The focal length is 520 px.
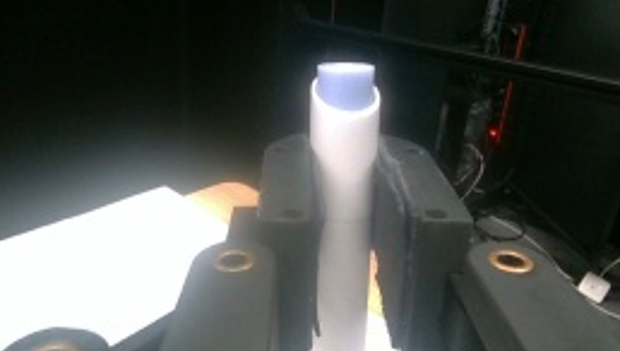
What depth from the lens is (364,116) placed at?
0.09 meters

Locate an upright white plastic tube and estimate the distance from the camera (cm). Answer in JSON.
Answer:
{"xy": [344, 239], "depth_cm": 10.0}

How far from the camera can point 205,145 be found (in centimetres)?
144.7

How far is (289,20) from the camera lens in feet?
4.40

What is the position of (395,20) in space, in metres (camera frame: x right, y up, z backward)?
(0.212, 0.386, -1.296)

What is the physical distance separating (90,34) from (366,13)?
2.172ft

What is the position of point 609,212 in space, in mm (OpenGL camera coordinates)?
(837, -104, -1474)

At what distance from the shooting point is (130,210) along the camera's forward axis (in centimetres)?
53.7

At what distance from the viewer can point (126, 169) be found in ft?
4.30

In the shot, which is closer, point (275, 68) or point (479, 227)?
point (275, 68)

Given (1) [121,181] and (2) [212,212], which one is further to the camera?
(1) [121,181]

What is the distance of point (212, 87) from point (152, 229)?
3.118 ft

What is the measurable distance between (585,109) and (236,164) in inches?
40.47

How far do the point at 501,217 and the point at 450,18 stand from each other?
0.84 meters

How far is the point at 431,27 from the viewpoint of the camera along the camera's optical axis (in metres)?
1.41

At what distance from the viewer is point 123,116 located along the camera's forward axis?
126.0cm

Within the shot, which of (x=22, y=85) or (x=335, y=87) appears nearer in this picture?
(x=335, y=87)

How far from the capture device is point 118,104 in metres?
1.24
